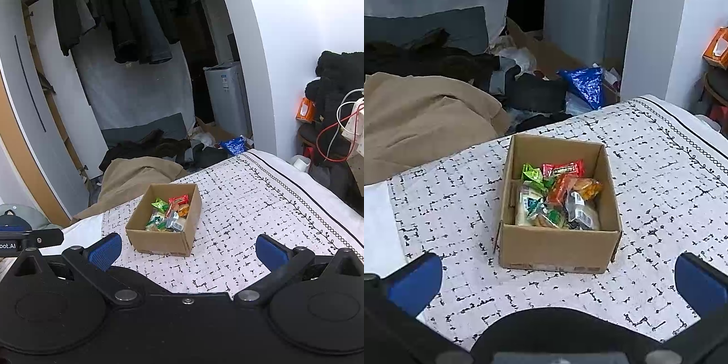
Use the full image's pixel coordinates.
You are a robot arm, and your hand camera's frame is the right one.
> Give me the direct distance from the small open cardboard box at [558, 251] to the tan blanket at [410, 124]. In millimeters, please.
581 millimeters
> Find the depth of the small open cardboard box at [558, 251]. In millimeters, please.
460 millimeters
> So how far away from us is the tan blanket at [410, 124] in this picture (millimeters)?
850 millimeters
